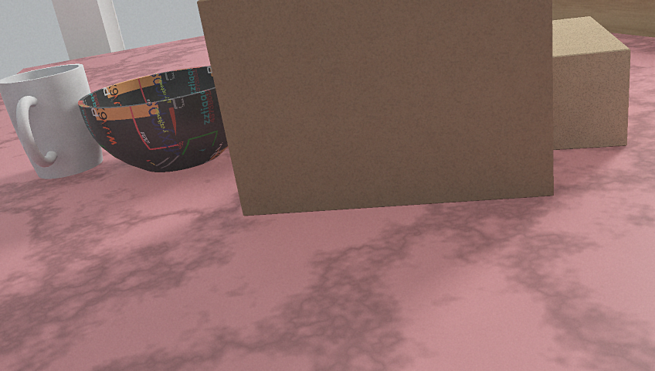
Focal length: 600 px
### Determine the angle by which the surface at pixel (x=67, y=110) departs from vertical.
3 deg

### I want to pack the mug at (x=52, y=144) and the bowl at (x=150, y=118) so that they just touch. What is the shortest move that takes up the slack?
0.008 metres

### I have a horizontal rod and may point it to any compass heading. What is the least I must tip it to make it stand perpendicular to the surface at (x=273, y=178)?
0 deg

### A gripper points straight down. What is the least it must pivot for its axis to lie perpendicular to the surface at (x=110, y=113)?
89 deg

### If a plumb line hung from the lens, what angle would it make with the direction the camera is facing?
69 deg

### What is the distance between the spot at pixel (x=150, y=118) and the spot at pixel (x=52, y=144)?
0.143 metres

